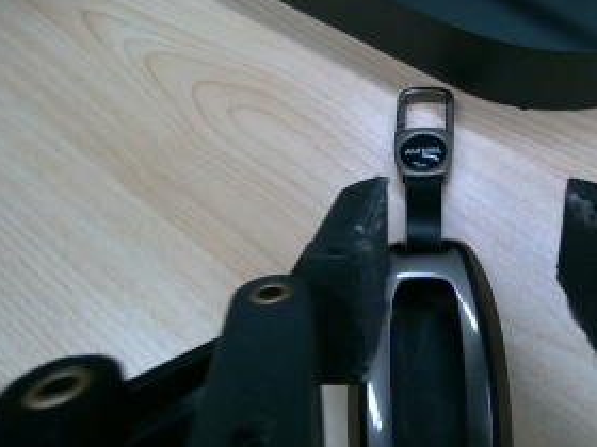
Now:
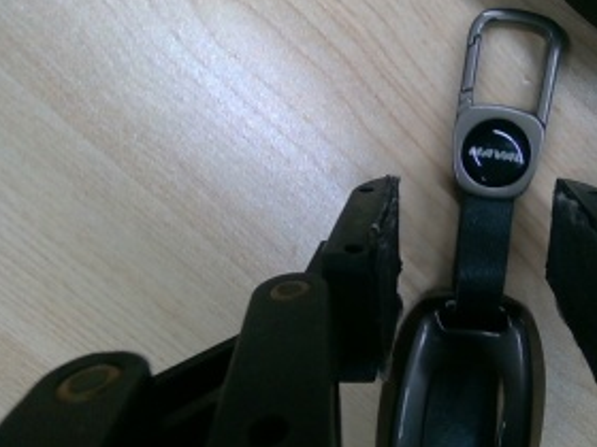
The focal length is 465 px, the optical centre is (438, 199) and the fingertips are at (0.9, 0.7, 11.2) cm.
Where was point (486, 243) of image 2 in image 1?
[426, 205]
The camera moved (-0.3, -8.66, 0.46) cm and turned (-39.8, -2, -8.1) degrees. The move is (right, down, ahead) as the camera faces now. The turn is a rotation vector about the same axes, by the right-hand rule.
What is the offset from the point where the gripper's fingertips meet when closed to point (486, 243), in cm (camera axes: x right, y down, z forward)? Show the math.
In image 1: (426, 205)
Lens distortion: small
Without the rotation = (426, 205) rotated by (39.8, 2, 8.1) degrees = (469, -178)
Shift in y = -178 - 243 = -421 px
Pixels from centre = -178 - 199 = -377 px
Depth = (focal length * move down - pixels from centre * move ahead) / shift = (465 * (-8.66) - (-377) * 0.46) / (-421) = (-4026.9 - (-173.42)) / (-421) = -3853.48 / (-421) = 9.2 cm
Right of the camera = (x - centre x) * depth / focal length = (486 - 438) * 9.2 / 465 = 0.9 cm
Down from the camera = (y - centre y) * depth / focal length = (243 - 199) * 9.2 / 465 = 0.9 cm
Offset = (right, down, depth) - fingertips = (0.9, 0.9, 9.2) - (0.9, 0.7, 11.2) = (0.0, 0.2, -2.0) cm
Between the fingers? yes
